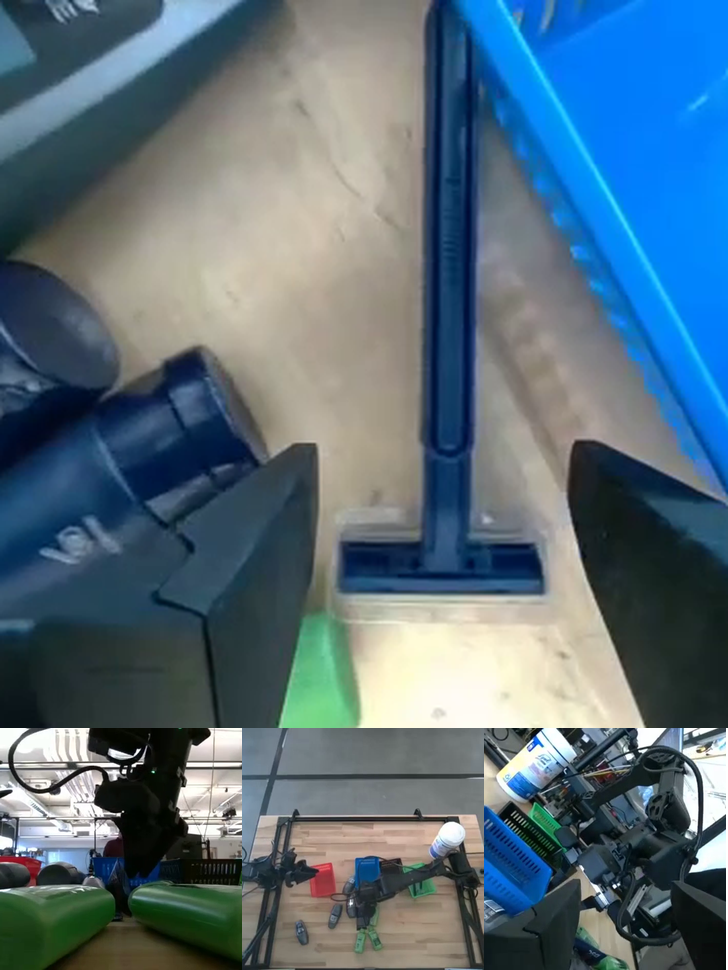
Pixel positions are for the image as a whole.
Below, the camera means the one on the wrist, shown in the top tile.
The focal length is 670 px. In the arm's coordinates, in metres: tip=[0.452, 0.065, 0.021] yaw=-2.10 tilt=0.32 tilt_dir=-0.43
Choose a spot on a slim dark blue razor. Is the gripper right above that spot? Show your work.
Slim dark blue razor: pixel (446, 391)
Spot straight below the gripper: (459, 471)
Offset right in the picture ≈ -0.003 m
Offset up in the picture ≈ 0.015 m
Picture right, in the arm's axes = (cos(yaw), sin(yaw)) = (cos(-2.10), sin(-2.10)) = (-0.505, -0.863)
Picture up, in the arm's axes = (-sin(yaw), cos(yaw)) = (0.863, -0.505)
Move = offset right · picture right + offset up · picture up = -0.003 · (-0.505, -0.863) + 0.015 · (0.863, -0.505) = (0.014, -0.005) m
Target = tip + move = (0.452, 0.065) + (0.014, -0.005) = (0.466, 0.060) m
Distance to move = √(0.014² + (-0.005)²) = 0.015 m
Lined up (within 0.02 m)? 0.015 < 0.02, so yes
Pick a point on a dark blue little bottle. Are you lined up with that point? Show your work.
Dark blue little bottle: pixel (50, 461)
Spot straight below the gripper: (459, 471)
Offset right in the picture ≈ -0.069 m
Offset up in the picture ≈ 0.003 m
Picture right, in the arm's axes = (cos(yaw), sin(yaw)) = (cos(-2.10), sin(-2.10)) = (-0.505, -0.863)
Picture up, in the arm's axes = (-sin(yaw), cos(yaw)) = (0.863, -0.505)
Move = offset right · picture right + offset up · picture up = -0.069 · (-0.505, -0.863) + 0.003 · (0.863, -0.505) = (0.037, 0.058) m
Target = tip + move = (0.452, 0.065) + (0.037, 0.058) = (0.489, 0.123) m
Distance to move = √(0.037² + 0.058²) = 0.069 m
Lined up (within 0.02 m)? 0.069 ≥ 0.02, so no
